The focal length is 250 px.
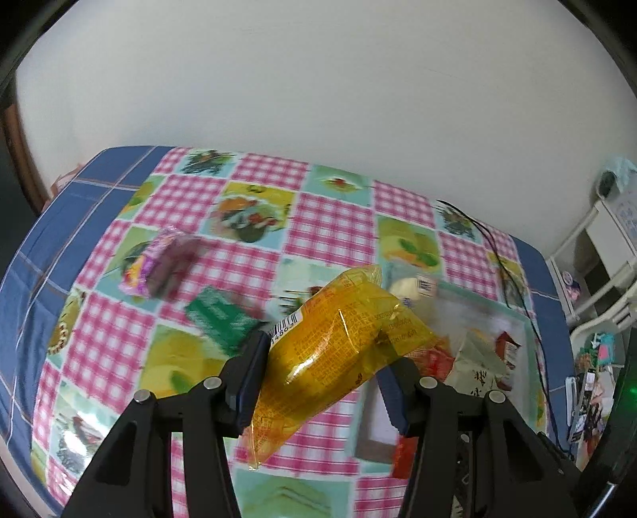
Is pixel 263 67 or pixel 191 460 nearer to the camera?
pixel 191 460

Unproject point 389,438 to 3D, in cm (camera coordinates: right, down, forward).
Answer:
(7.5, 17.3, 20.7)

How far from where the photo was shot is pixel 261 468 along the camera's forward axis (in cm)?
17.3

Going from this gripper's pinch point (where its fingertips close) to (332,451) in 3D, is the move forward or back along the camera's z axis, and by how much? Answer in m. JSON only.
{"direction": "forward", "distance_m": 0.065}

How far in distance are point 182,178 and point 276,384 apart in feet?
1.335

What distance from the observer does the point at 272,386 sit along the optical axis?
94mm

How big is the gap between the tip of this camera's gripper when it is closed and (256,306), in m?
0.154

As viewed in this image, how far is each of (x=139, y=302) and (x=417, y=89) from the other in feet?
1.701

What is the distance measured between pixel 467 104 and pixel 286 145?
352mm

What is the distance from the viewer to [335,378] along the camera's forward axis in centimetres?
8.7

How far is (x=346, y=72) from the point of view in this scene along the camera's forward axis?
0.300 m

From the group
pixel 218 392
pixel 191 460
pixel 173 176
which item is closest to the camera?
pixel 191 460

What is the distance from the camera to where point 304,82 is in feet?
1.052

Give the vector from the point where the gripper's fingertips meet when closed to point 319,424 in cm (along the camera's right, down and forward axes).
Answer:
(0.2, 11.4, 7.9)

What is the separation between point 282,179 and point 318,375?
1.193ft

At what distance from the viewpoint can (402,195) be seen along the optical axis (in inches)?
16.83

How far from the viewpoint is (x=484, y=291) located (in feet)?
1.125

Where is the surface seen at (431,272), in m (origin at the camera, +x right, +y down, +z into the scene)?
(0.170, -0.002, 0.339)

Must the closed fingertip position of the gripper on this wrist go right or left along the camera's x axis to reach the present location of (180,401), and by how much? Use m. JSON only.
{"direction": "left", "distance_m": 0.045}

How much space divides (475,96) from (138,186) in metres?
0.632

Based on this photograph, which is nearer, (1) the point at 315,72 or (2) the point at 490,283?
(1) the point at 315,72

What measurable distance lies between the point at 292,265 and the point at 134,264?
0.197 meters

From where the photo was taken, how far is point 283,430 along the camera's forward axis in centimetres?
9.6

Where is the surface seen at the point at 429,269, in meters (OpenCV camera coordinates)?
(0.169, -0.007, 0.342)

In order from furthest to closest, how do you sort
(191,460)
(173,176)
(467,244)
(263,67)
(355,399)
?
(467,244) > (173,176) > (263,67) > (355,399) > (191,460)

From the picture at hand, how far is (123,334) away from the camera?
0.694 feet

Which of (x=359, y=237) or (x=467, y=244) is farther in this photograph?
(x=467, y=244)
